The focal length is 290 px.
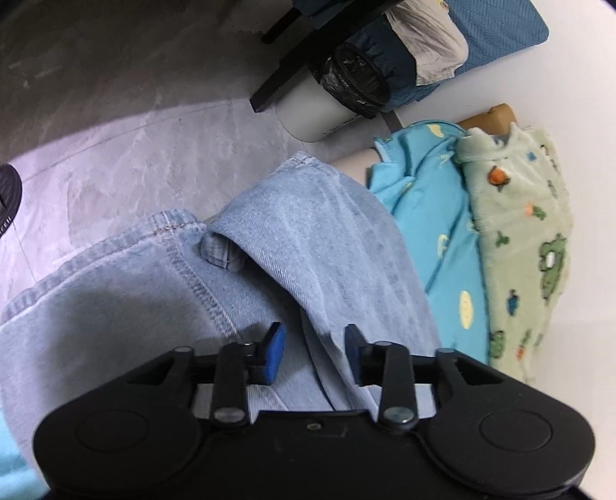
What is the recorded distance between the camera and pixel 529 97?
2.284 feet

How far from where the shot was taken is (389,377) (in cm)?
7.8

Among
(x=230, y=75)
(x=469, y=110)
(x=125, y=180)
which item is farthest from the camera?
(x=469, y=110)

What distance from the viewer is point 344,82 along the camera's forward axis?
57.0 centimetres

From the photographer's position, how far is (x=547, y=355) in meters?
0.926

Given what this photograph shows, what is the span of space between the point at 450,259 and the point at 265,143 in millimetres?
547

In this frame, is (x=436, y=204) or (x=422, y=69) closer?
(x=436, y=204)

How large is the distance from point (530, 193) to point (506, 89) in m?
0.572

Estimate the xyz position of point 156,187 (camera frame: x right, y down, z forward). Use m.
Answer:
(-0.325, -0.157, 0.509)

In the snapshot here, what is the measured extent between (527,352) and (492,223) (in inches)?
15.49

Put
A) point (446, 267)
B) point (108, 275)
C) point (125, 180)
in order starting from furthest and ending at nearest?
1. point (125, 180)
2. point (446, 267)
3. point (108, 275)

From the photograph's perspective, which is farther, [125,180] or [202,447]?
[125,180]

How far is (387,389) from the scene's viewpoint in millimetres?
71

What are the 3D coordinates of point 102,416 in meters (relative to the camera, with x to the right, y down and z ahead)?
(-0.052, 0.037, 0.048)

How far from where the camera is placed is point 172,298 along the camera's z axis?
15.2 cm

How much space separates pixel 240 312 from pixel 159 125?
1.897 ft

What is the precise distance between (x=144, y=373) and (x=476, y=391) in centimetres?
10.0

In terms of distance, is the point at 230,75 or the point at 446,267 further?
the point at 230,75

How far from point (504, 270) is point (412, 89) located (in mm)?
527

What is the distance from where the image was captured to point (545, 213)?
1.733 ft

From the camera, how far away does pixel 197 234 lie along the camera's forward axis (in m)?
0.178

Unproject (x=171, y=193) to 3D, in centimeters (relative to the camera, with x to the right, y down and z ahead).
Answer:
(-29.9, -14.6, 53.0)

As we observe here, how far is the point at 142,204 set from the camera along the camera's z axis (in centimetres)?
48.6
